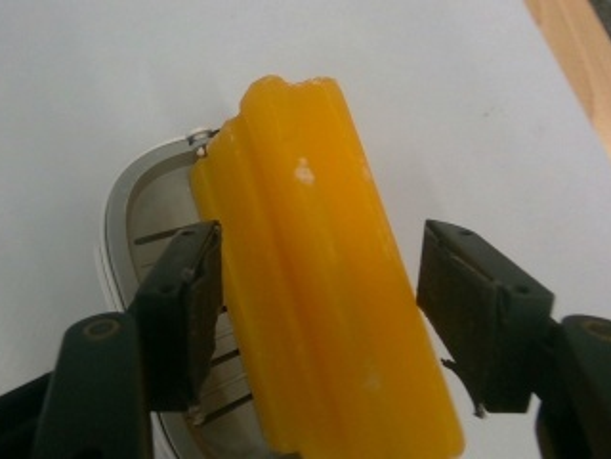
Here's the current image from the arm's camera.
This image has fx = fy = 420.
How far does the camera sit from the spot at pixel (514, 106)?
8.8 in

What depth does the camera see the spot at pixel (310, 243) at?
4.9 in

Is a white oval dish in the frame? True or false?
True

